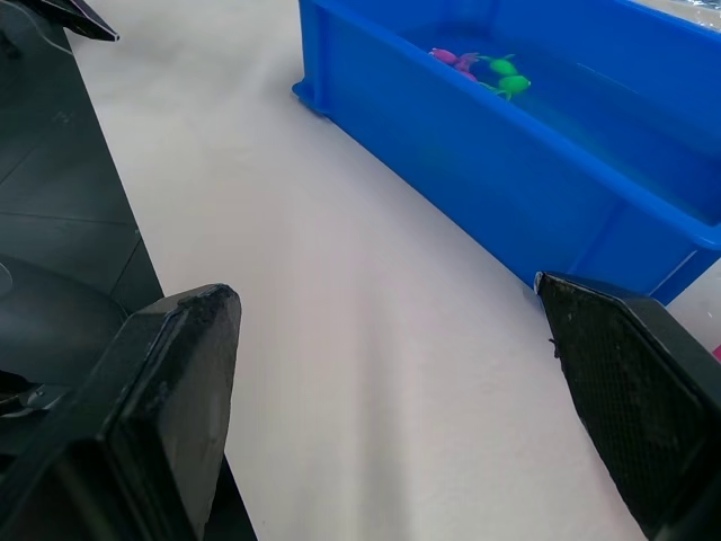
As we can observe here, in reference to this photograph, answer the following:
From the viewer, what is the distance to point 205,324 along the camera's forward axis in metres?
0.074

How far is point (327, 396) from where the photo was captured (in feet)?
0.653

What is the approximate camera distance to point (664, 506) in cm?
6.1

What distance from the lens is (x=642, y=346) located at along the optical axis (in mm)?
64

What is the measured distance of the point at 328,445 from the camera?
0.185 meters

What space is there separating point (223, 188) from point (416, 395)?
6.71 inches

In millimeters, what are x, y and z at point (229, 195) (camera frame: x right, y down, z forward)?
(-81, -44, 272)

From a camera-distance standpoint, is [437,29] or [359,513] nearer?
[359,513]

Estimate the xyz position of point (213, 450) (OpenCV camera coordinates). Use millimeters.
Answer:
(-24, 30, 73)

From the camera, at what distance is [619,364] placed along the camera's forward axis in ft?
0.228

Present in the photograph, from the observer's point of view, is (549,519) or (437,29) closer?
(549,519)

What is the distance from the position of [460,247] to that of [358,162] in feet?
0.306

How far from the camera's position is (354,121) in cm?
30.2

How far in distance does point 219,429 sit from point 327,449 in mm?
118

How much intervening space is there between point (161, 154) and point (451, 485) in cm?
26.2

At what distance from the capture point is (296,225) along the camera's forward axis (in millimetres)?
260

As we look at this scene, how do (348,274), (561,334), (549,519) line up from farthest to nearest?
1. (348,274)
2. (549,519)
3. (561,334)

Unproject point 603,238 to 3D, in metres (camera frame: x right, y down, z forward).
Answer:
(0.106, -0.013, 0.193)

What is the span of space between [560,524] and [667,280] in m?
0.108

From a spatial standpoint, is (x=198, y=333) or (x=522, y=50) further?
(x=522, y=50)

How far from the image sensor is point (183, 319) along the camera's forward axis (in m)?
0.069

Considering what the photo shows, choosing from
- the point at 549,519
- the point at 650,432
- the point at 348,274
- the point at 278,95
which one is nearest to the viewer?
the point at 650,432

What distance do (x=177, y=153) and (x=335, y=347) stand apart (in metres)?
0.178
